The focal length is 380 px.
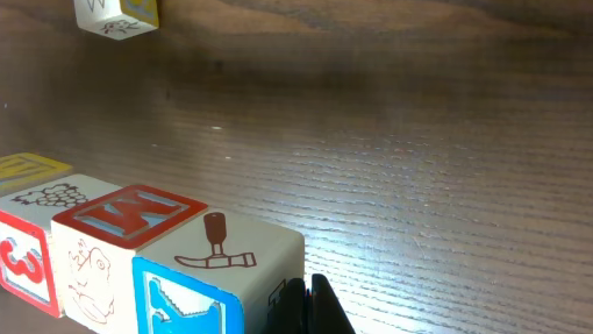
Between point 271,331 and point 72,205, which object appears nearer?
point 271,331

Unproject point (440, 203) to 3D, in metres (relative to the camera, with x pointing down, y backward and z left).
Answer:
(0.017, -0.174, -0.067)

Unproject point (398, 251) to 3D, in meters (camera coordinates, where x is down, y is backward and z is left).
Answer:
(0.041, -0.182, -0.049)

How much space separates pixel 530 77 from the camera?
15.8 centimetres

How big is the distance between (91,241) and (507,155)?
161mm

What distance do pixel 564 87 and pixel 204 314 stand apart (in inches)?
6.45

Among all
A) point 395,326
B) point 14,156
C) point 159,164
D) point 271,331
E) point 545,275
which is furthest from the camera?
point 159,164

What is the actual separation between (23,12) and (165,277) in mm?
265

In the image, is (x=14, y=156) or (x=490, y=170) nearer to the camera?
(x=14, y=156)

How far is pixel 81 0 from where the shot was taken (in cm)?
19.7

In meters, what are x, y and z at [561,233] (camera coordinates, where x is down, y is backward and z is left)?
(0.028, -0.159, -0.113)

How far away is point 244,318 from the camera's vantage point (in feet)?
0.25

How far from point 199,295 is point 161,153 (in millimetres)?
162

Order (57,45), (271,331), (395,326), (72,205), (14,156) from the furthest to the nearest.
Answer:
1. (57,45)
2. (395,326)
3. (14,156)
4. (72,205)
5. (271,331)

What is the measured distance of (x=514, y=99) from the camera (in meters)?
0.16

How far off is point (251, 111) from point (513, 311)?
0.517 ft

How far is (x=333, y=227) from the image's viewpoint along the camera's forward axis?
192 millimetres

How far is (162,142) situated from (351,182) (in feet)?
0.38

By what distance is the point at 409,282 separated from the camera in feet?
0.59

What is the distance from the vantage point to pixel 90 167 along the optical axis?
244 millimetres

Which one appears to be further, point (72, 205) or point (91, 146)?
point (91, 146)

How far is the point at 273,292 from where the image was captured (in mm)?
85

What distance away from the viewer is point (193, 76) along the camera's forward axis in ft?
0.70
